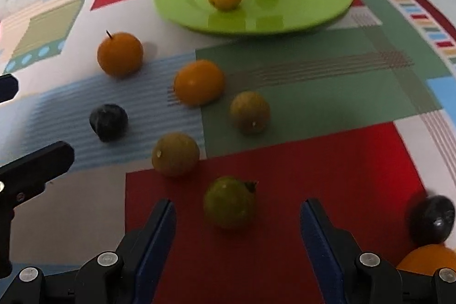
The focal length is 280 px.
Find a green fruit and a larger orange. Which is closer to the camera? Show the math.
Green fruit: at (229, 203), depth: about 13.5 cm
Larger orange: at (199, 83), depth: about 18.3 cm
Compare the depths: 13.5 < 18.3
Closer to the camera: green fruit
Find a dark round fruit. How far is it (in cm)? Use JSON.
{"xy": [109, 120], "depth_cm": 17.5}
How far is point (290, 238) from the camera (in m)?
0.143
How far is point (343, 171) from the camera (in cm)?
16.2
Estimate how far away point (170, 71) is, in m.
0.226
